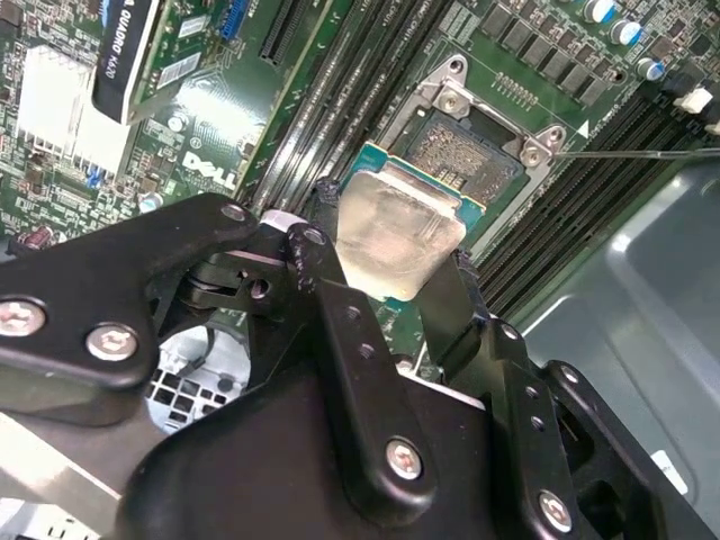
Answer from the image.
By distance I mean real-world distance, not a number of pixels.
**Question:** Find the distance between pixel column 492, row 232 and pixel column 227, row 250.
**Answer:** 16.1 cm

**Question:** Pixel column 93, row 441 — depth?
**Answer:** 5.7 cm

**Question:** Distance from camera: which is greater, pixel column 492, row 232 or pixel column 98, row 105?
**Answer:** pixel column 492, row 232

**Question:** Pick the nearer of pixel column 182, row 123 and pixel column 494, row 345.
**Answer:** pixel column 494, row 345

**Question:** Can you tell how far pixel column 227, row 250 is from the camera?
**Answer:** 9.9 cm

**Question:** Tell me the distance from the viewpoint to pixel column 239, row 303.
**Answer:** 10.4 cm

